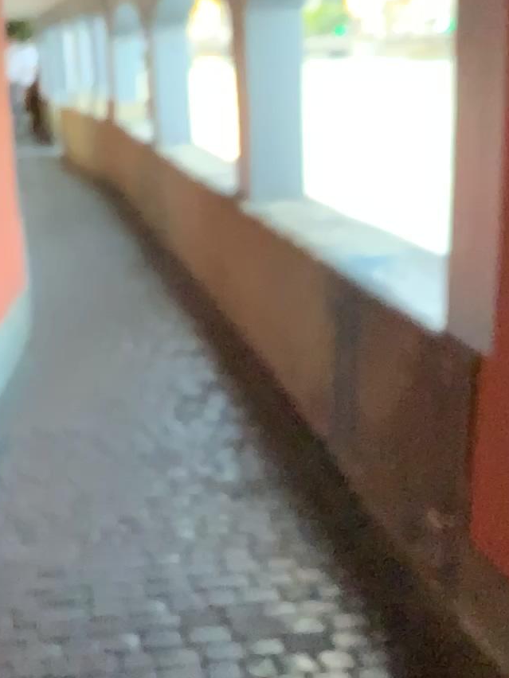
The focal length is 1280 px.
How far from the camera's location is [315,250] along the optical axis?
460cm

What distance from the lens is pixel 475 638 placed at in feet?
9.20

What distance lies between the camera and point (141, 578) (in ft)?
10.6

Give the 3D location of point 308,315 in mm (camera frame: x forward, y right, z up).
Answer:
(4503, 188, 78)

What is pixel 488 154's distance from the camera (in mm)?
2714

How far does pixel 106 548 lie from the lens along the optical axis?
135 inches

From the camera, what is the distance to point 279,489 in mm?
3841

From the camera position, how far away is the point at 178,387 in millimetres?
4647

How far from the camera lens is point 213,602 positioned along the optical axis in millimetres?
3107

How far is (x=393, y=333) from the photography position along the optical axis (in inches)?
139
